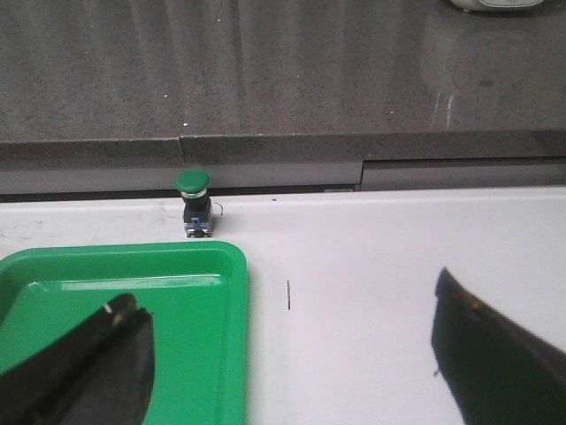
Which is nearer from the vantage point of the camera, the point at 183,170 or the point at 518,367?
the point at 518,367

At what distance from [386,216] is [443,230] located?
0.220 ft

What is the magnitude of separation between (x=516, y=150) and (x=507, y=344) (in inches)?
20.59

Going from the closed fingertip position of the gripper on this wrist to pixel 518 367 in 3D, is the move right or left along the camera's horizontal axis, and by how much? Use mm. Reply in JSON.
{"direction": "right", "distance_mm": 39}

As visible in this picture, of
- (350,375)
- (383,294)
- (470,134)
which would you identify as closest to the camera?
(350,375)

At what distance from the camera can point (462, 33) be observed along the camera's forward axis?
766 millimetres

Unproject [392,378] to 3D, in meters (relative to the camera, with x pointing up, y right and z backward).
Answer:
(-0.153, 0.097, -0.382)

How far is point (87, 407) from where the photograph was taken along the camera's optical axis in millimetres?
85

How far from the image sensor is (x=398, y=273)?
1.548 ft

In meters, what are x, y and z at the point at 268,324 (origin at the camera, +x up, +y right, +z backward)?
(-0.119, -0.012, -0.425)

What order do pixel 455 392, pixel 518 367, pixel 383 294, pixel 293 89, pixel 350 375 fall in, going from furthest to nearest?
pixel 293 89
pixel 383 294
pixel 350 375
pixel 455 392
pixel 518 367

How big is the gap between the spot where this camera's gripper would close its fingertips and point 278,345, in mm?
308

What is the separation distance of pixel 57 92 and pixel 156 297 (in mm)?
346

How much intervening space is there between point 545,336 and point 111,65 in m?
0.662

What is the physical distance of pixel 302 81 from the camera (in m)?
0.626

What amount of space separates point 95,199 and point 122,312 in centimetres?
52.4

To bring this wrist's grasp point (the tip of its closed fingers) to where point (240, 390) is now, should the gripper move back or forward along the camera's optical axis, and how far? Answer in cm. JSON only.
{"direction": "forward", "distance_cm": 23.0}

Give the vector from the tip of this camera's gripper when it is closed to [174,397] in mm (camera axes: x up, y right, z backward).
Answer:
(-133, -92, -253)

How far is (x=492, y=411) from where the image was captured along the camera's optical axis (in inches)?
3.45

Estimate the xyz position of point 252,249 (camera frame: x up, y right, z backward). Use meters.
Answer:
(-0.054, -0.032, -0.502)

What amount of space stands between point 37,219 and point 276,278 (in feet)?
1.034

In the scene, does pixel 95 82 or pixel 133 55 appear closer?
pixel 95 82

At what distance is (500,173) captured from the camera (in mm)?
576

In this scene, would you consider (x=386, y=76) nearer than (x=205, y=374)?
No

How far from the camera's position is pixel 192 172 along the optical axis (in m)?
0.495

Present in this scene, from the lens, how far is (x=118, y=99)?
1.933 ft

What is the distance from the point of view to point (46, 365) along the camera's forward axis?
0.261 ft
